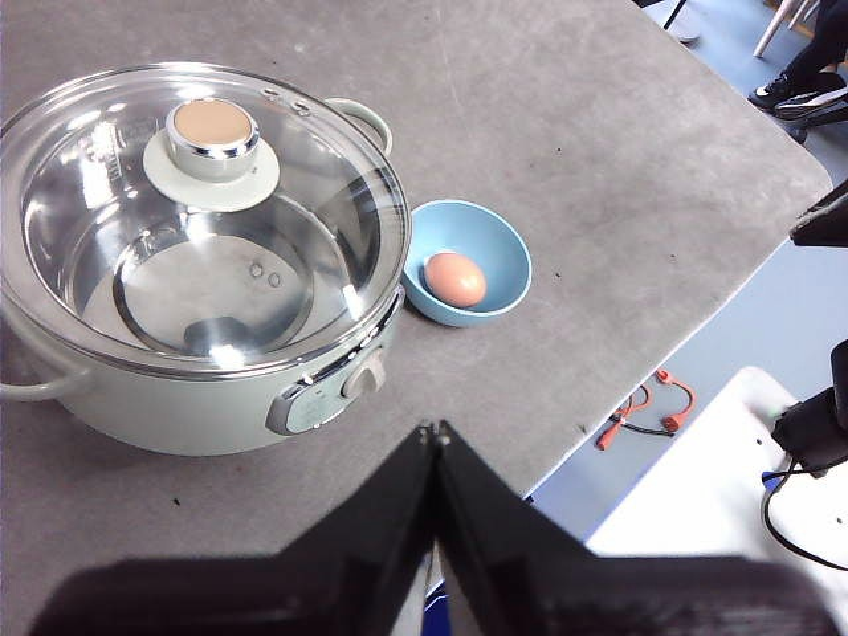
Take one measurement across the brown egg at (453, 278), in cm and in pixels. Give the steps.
Real size ≈ 5.8 cm
Edges: (431, 256), (478, 302)
Apparent size = √((478 - 431)² + (302 - 256)²) = 66 px
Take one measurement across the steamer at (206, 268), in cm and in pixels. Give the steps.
Real size ≈ 26.1 cm
Edges: (206, 62), (206, 455)
Apparent size = 455 - 62 = 393 px
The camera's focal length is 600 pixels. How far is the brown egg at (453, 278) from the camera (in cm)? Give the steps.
Distance from the camera = focal length × real size / apparent size = 600 × 5.8 / 66 = 52.7 cm
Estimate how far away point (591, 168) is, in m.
0.691
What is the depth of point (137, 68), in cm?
39.1
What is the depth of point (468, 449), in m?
0.115
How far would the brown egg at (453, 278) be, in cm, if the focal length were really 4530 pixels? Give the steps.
Distance from the camera = focal length × real size / apparent size = 4530 × 5.8 / 66 = 398.1 cm
